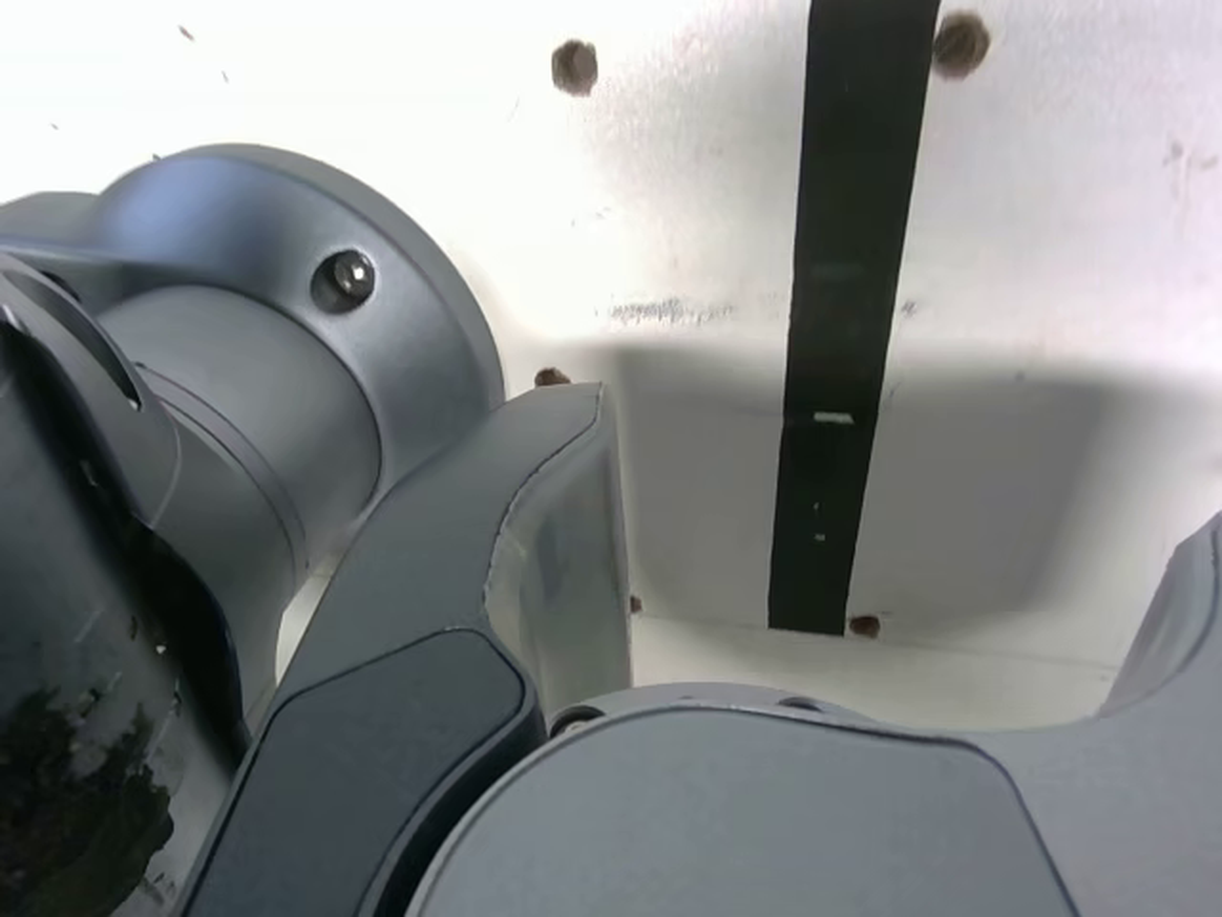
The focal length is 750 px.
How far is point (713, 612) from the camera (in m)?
0.20
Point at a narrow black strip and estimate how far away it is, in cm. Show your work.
Location: (841, 325)
Edges: (791, 305), (893, 320)
Size in the image = sqrt((893 - 791)^2 + (320 - 305)^2) = 103 px
Real size: about 2.0 cm
Depth = focal length * real size / size in the image = 750 * 2.0 / 103 = 14.6 cm
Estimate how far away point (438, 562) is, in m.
0.08
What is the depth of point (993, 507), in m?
0.17
